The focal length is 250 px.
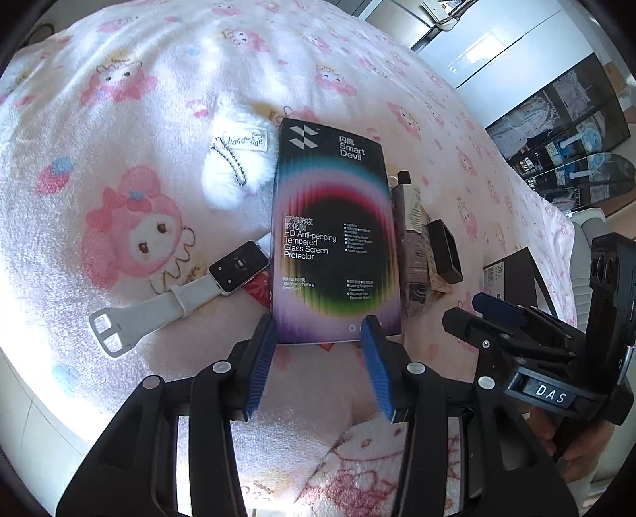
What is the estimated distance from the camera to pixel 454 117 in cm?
60.2

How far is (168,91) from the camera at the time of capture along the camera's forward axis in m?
0.16

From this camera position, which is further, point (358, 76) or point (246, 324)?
point (358, 76)

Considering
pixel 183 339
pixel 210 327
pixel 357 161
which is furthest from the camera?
pixel 357 161

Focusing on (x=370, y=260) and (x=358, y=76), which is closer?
(x=370, y=260)

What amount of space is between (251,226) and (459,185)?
428 millimetres

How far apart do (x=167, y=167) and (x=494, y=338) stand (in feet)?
0.81

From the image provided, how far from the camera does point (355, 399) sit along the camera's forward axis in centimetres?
17.5

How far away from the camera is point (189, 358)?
108 millimetres

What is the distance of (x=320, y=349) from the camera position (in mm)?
174

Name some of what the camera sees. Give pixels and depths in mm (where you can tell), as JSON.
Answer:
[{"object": "screen protector box", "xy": [331, 235], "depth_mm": 179}, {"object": "pink bedspread", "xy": [120, 80]}]

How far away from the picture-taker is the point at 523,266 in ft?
1.01

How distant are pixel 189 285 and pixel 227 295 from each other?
0.03 meters

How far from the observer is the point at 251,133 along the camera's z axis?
0.17 m

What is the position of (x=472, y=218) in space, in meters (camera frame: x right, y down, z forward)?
(0.304, -0.080, 0.401)

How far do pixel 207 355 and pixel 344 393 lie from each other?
0.360 feet

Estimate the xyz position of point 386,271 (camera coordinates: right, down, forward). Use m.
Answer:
(0.056, 0.010, 0.191)

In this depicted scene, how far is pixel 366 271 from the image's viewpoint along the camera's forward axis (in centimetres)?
18.4
